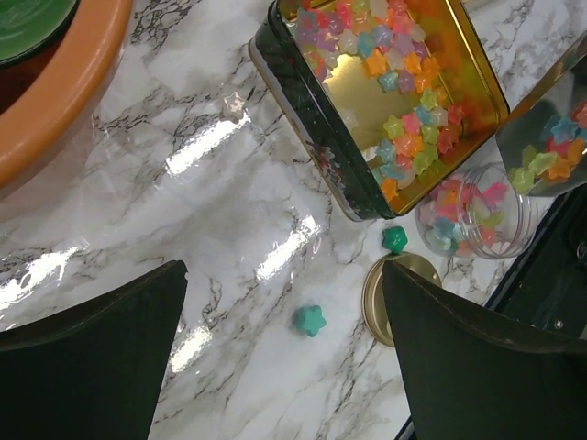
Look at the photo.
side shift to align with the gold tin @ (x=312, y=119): Right 18 mm
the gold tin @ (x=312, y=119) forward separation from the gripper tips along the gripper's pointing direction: 142 mm
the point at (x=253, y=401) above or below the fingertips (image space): Below
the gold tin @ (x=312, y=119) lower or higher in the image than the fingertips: Higher
